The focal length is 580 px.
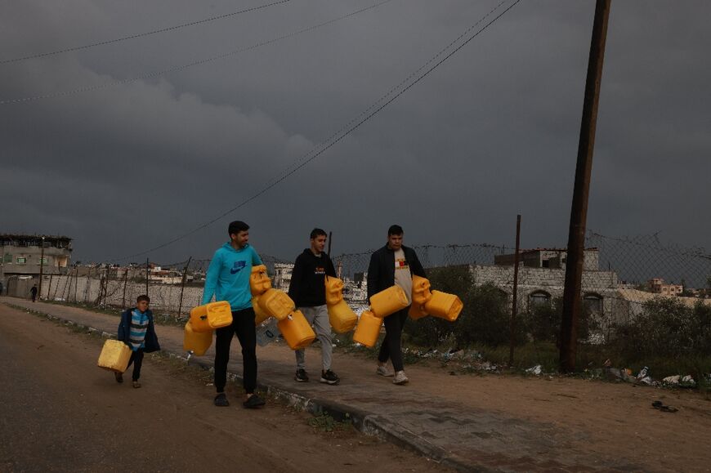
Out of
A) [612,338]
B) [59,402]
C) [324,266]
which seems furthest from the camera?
[612,338]

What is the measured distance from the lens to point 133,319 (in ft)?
24.9

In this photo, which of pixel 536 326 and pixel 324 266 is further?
pixel 536 326

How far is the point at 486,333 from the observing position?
12969 mm

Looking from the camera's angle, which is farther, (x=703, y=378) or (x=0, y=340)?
(x=0, y=340)

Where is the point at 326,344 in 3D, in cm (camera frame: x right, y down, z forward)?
(-35, 132, 709)

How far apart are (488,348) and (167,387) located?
6664mm

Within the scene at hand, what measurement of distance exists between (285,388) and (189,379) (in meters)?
2.11

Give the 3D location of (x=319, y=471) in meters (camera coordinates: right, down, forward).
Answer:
(-0.25, 1.65, 4.06)

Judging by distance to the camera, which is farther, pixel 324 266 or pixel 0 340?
pixel 0 340

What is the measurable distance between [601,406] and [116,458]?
479cm

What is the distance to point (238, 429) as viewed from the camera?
5199 mm

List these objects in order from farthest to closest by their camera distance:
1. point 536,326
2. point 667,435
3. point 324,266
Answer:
point 536,326 → point 324,266 → point 667,435

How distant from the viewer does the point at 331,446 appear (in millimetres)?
4746

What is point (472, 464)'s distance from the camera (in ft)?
12.9

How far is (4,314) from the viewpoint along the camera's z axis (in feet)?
83.7

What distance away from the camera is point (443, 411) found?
551 centimetres

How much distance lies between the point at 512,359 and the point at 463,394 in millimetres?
2894

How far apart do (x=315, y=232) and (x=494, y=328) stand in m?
7.23

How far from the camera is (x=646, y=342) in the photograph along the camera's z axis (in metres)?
9.45

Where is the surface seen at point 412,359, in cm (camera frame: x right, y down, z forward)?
(97, 208, 986)

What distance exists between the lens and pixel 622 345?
9.78 m

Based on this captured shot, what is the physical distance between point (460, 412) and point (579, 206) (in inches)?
183
